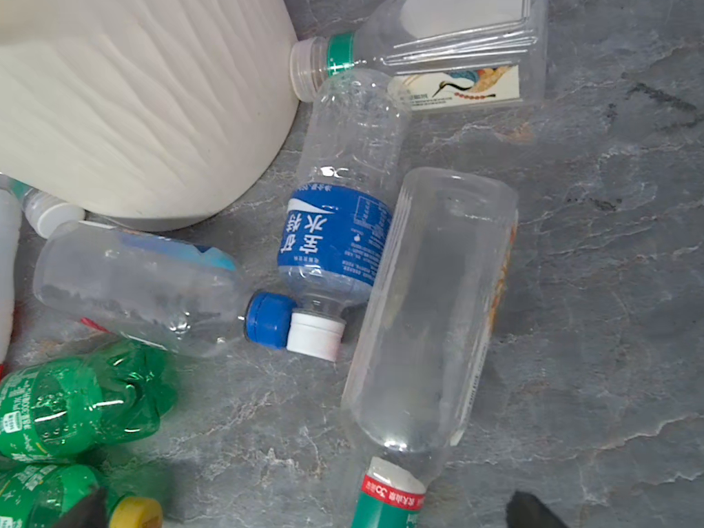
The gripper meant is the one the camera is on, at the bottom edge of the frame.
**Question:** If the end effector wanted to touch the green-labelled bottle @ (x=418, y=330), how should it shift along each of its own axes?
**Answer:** right by 0.057 meters / down by 0.044 meters / forward by 0.123 meters

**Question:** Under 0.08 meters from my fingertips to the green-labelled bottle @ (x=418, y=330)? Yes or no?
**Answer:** no

